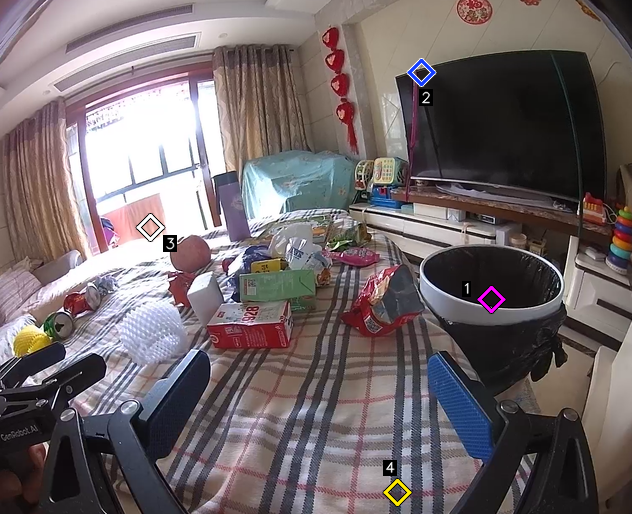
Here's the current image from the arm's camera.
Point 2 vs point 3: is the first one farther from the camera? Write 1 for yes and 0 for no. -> 0
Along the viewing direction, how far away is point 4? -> 99 millimetres
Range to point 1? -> 353 millimetres
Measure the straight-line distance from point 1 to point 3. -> 4117 millimetres
